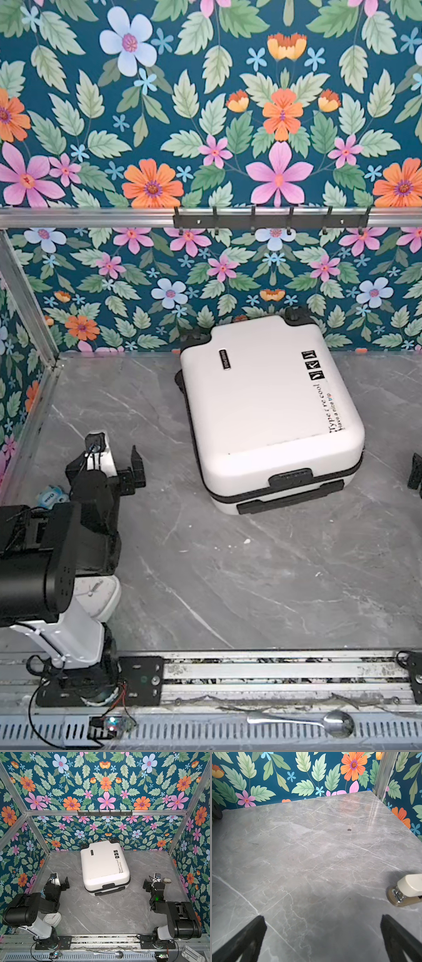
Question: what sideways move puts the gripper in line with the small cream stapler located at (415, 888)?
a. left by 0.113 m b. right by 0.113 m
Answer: b. right by 0.113 m

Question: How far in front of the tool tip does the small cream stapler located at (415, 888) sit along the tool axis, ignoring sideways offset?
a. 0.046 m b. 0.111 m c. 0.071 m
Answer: a. 0.046 m

